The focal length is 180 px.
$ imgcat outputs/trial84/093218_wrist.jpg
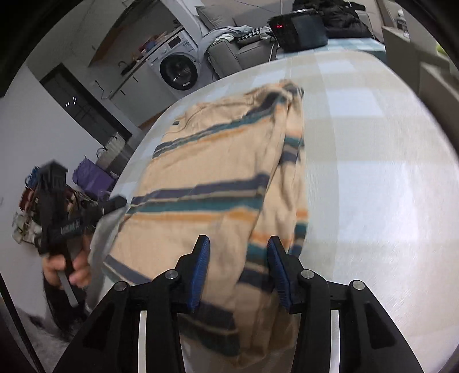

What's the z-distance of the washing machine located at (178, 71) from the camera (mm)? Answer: 1548
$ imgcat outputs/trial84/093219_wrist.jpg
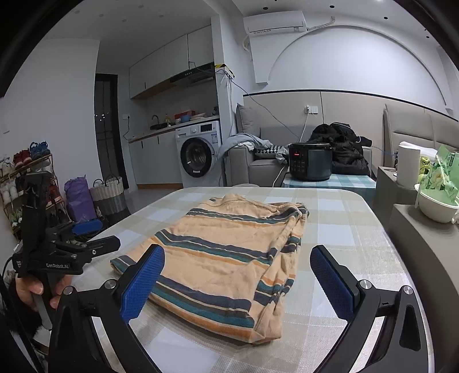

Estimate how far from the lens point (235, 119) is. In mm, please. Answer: 2041
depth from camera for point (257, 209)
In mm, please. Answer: 415
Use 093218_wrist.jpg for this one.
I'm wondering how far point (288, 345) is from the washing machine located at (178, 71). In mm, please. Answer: 2244
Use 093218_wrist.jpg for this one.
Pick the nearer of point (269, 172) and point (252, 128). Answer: point (269, 172)
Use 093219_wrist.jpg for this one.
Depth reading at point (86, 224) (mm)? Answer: 162
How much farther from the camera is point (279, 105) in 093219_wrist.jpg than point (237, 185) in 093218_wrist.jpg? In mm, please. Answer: 1986
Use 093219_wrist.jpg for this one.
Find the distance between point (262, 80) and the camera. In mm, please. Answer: 2125
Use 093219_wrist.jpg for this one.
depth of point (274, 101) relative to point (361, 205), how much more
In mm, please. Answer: 1763
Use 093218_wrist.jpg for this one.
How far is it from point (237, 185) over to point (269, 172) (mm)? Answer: 33
